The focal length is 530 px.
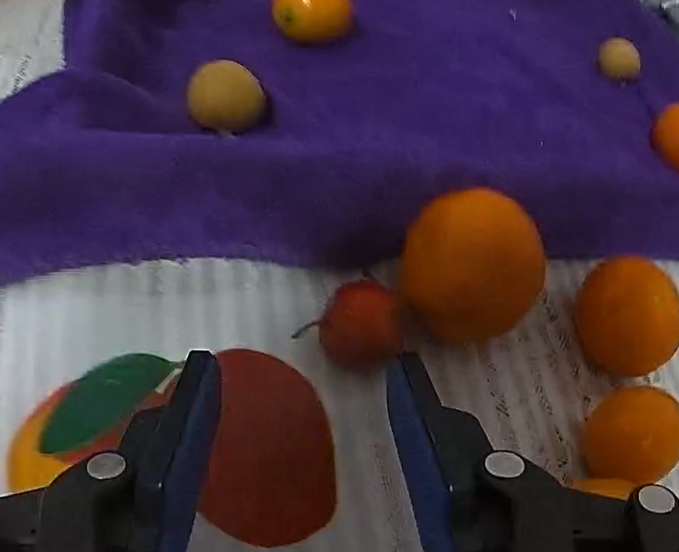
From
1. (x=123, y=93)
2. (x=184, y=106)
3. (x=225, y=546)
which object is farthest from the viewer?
(x=184, y=106)

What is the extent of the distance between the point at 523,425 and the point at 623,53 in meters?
0.23

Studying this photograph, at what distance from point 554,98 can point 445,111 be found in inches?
2.82

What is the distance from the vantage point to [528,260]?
131 millimetres

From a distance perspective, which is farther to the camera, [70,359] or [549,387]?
[549,387]

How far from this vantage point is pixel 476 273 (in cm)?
12.7

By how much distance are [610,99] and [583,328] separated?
0.16m

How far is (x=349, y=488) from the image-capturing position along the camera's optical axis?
0.409ft

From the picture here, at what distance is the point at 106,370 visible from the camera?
12.6 cm

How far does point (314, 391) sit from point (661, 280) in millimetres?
114

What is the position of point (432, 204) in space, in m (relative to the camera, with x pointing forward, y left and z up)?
(0.140, -0.025, 0.019)

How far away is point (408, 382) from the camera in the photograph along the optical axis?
0.10 metres

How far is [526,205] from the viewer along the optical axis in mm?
156

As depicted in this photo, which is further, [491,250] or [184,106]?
[184,106]

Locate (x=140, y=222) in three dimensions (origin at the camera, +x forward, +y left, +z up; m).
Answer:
(0.134, 0.053, 0.014)

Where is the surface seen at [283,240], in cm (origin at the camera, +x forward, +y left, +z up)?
(14.6, 1.6, 1.0)

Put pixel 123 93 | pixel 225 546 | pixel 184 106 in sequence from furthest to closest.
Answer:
pixel 184 106
pixel 123 93
pixel 225 546

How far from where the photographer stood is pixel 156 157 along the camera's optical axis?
0.401 feet

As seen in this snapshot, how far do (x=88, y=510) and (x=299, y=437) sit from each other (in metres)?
0.07

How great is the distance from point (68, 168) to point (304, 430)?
0.09 metres

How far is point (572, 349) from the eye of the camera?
16.2 cm

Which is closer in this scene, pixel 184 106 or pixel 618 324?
pixel 618 324

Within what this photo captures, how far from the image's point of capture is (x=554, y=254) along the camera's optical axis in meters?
0.18
